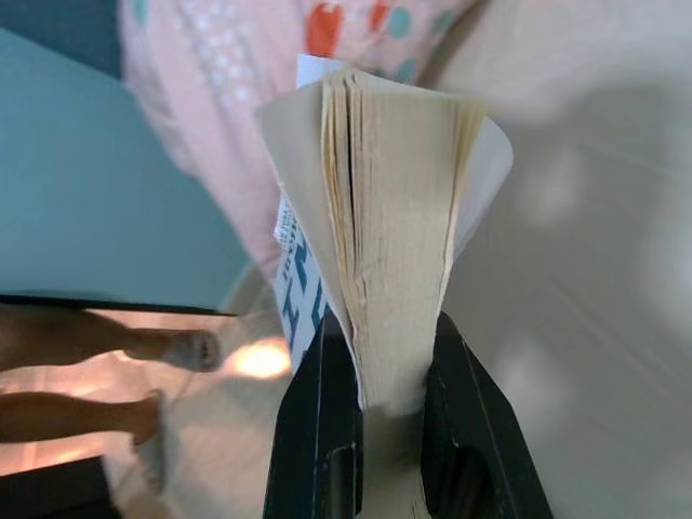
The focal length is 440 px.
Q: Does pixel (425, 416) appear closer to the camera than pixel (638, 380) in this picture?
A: Yep.
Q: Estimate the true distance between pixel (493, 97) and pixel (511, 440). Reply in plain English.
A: roughly 265 millimeters
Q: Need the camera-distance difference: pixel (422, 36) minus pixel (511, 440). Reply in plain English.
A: Pixel (422, 36) is farther by 235 millimeters.
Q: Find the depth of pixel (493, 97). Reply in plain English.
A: I'd say 286 millimeters.
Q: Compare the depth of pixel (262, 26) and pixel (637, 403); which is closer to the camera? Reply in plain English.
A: Going with pixel (637, 403).
